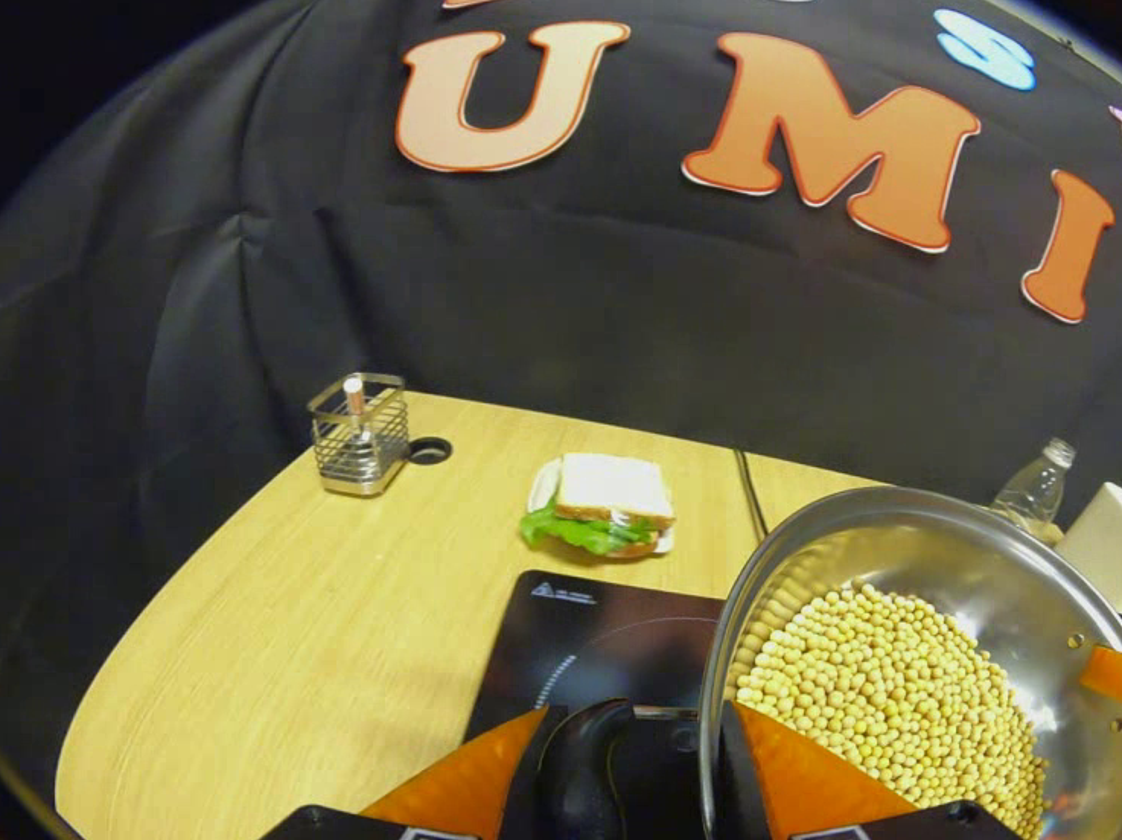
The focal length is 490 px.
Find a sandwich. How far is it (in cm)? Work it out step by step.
Pixel: (599, 502)
Edges: (531, 494), (673, 516)
Span in pixels = √((673 - 531)² + (516 - 494)²) = 144 px
Actual span ≈ 14.3 cm
Distance from the camera = focal length · actual span / span in pixels = 490 · 14.3 / 144 = 48.7 cm
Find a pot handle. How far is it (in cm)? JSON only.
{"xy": [585, 834], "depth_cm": 8.4}
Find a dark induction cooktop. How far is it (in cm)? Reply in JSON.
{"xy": [599, 639], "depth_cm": 30.8}
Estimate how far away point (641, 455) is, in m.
0.62
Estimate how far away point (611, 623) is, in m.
0.33
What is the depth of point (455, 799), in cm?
8.1
